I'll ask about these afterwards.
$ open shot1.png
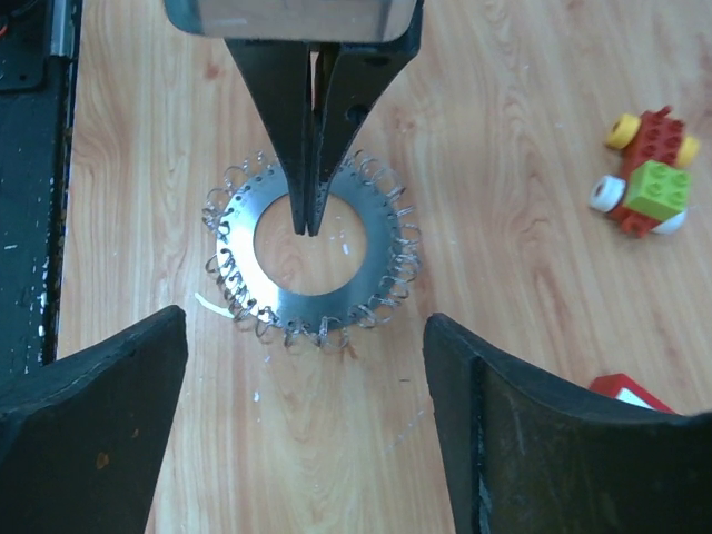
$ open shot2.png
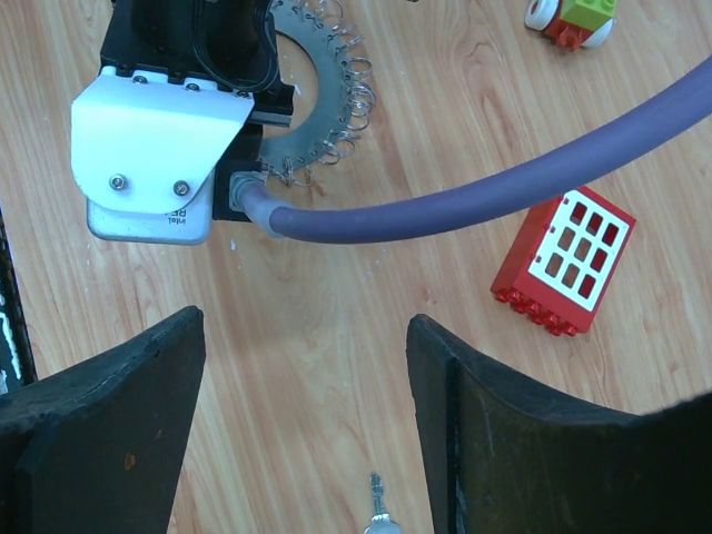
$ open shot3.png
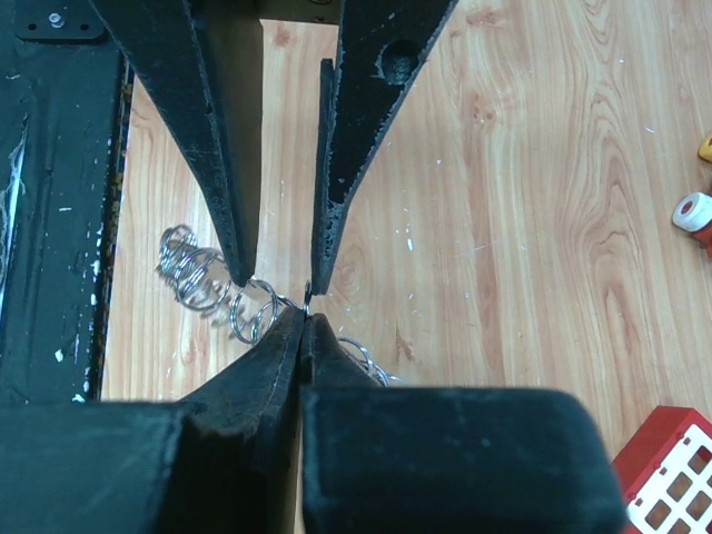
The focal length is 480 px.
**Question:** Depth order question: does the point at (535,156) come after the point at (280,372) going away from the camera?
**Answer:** yes

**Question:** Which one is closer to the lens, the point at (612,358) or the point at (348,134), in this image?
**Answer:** Looks like the point at (348,134).

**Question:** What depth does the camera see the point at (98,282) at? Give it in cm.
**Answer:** Roughly 32.1 centimeters from the viewpoint.

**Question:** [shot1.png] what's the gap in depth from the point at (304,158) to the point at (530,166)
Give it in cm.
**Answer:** 22.6 centimeters.

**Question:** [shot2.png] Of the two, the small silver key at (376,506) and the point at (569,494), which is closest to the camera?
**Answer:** Going with the point at (569,494).

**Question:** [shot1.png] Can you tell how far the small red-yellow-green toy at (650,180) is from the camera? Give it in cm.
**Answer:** Roughly 35.5 centimeters.

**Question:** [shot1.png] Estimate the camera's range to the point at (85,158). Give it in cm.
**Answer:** I'd estimate 36.5 centimeters.

